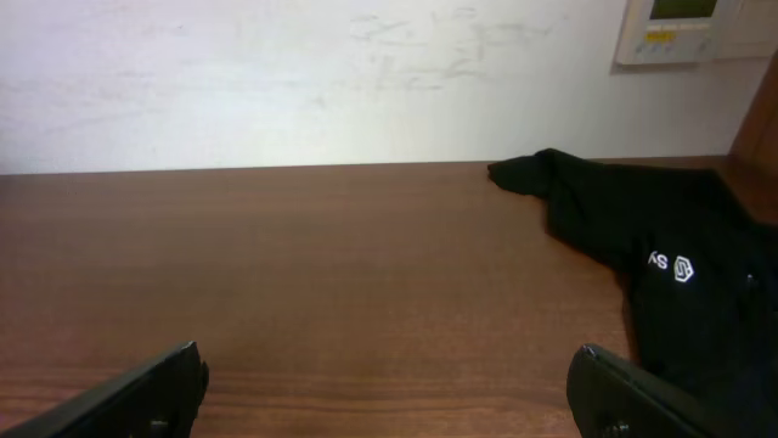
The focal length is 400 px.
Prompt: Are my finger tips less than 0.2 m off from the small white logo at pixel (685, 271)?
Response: Nope

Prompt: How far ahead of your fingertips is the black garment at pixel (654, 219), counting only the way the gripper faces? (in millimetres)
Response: 316 mm

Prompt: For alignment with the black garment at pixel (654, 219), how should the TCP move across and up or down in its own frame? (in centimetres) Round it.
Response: Right by 29 cm, down by 11 cm

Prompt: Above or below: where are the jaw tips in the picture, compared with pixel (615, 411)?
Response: Above

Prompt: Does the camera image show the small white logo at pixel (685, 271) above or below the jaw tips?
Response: Above

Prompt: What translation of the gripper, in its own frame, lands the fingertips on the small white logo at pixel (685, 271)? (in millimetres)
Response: Right by 261 mm, down by 114 mm, forward by 222 mm

